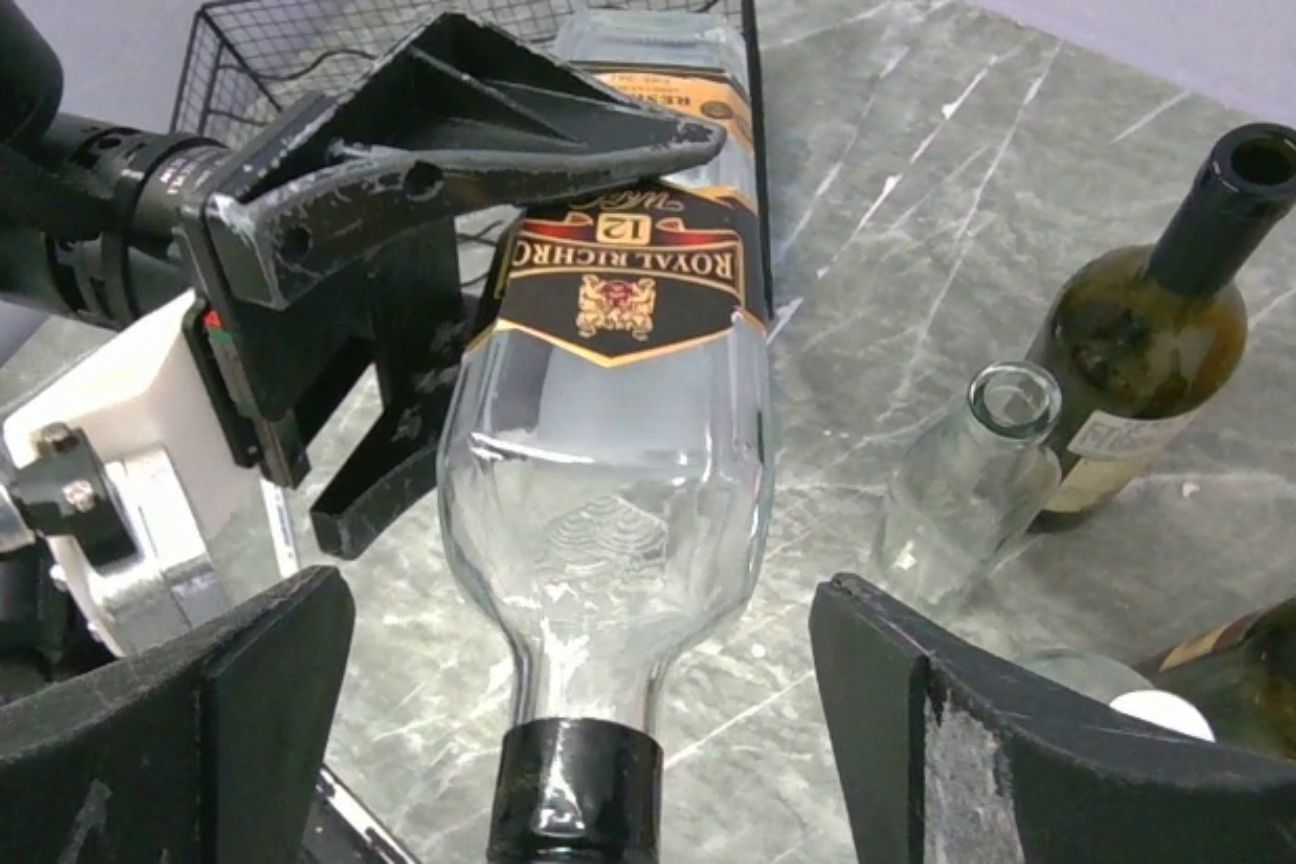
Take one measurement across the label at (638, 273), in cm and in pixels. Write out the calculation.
Physical size ≈ 6.3 cm
Endpoints: (490, 299), (756, 254)
Size in the image = √((756 - 490)² + (299 - 254)²) = 270 px
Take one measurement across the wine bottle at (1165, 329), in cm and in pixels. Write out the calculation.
Physical size ≈ 6.9 cm
Endpoints: (1093, 261), (1222, 383)
Size in the image = √((1222 - 1093)² + (383 - 261)²) = 178 px
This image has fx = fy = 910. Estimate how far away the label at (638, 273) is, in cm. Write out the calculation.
Distance = focal length × physical size / size in the image = 910 × 6.3 / 270 = 21.2 cm
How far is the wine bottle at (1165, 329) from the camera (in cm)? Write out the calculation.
Distance = focal length × physical size / size in the image = 910 × 6.9 / 178 = 35.3 cm
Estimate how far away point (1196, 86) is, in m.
0.61
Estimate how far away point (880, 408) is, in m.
0.58
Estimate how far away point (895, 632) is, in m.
0.11
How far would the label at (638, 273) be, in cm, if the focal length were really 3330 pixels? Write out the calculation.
Distance = focal length × physical size / size in the image = 3330 × 6.3 / 270 = 77.7 cm
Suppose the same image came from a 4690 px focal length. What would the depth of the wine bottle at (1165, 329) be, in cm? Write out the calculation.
Distance = focal length × physical size / size in the image = 4690 × 6.9 / 178 = 181.8 cm
